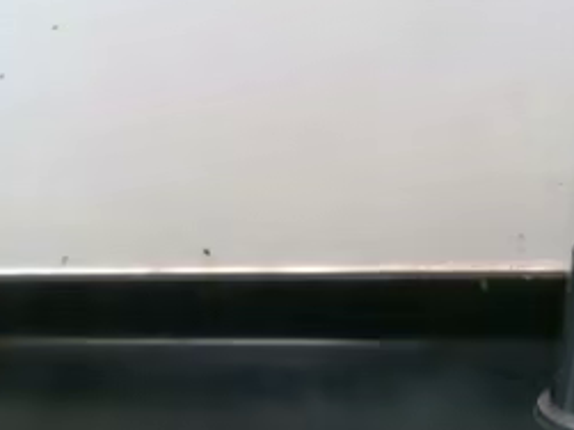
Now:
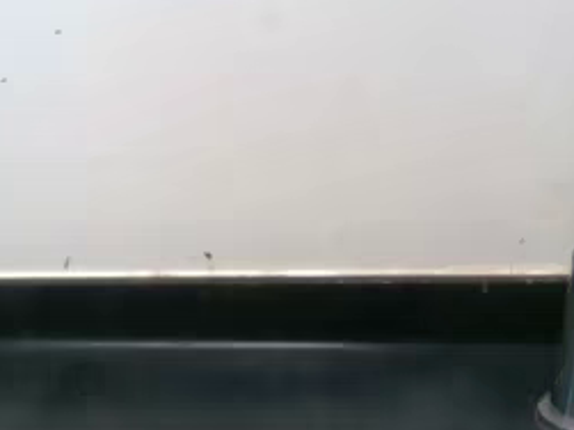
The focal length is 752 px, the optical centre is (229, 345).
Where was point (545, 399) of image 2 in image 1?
[544, 395]
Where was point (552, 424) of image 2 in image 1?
[551, 420]
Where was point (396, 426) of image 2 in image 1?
[395, 423]
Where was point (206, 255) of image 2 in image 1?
[205, 252]
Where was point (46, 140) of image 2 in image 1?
[44, 136]
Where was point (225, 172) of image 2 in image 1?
[223, 168]
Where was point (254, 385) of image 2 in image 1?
[253, 382]
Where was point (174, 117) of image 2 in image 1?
[173, 113]
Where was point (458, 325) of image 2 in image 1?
[457, 322]
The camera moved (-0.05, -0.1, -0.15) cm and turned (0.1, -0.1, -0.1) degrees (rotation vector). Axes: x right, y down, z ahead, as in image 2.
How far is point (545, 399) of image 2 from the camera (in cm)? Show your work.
Match in image 1: (544, 395)
Lens distortion: small
With the camera's turn undone = (544, 395) rotated by (-0.1, 0.1, 0.1) degrees = (545, 397)
Disparity in y = 397 - 399 = -2 px, too small to triangulate
Depth by eye ≈ 41.5 cm
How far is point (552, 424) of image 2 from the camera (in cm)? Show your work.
Match in image 1: (551, 420)
Lens distortion: small
With the camera's turn undone = (551, 420) rotated by (-0.1, 0.1, 0.1) degrees = (552, 422)
Disparity in y = 422 - 424 = -2 px, too small to triangulate
Depth by eye ≈ 39.9 cm
